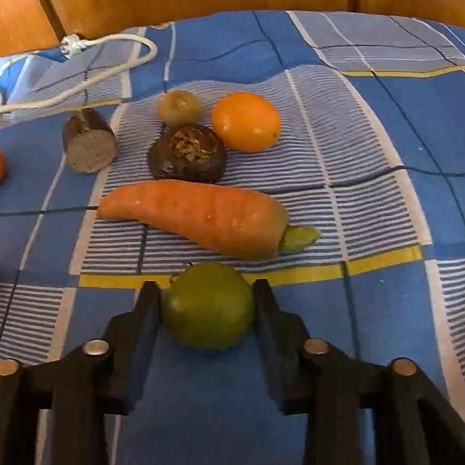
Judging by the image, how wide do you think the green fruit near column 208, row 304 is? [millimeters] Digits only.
33
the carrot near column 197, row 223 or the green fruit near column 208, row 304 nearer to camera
green fruit
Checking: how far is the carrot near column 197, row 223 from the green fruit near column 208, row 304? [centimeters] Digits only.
3.7
